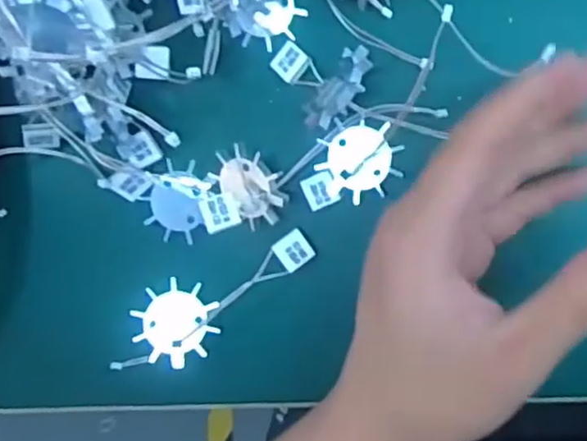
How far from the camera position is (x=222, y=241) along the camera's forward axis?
333mm

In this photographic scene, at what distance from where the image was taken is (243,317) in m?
0.336

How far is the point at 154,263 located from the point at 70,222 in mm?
51

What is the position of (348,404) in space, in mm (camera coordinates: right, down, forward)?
(22, 72, 260)

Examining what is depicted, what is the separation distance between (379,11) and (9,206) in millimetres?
207

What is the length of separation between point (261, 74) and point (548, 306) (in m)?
0.175

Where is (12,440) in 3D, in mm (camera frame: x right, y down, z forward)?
(-182, 144, 470)

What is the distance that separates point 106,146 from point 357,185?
0.118 metres

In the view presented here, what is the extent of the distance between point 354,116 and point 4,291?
0.656 feet

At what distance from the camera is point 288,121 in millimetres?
318

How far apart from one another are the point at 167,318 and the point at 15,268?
0.283 feet

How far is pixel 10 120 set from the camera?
339mm

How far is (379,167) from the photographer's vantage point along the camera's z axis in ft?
0.987

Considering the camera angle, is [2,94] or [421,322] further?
[2,94]

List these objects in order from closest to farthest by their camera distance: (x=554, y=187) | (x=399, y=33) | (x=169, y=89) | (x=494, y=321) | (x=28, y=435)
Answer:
(x=494, y=321) → (x=554, y=187) → (x=399, y=33) → (x=169, y=89) → (x=28, y=435)

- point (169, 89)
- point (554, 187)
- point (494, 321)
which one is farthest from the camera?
point (169, 89)

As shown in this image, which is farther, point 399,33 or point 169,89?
point 169,89

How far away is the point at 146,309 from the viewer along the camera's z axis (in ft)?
1.080

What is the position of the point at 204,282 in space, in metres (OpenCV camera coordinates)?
(-0.042, 0.030, 0.332)

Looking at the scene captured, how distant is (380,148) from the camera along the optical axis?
11.83 inches

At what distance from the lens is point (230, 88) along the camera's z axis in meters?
0.329

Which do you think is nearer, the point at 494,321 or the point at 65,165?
the point at 494,321

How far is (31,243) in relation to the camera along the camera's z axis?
355 mm
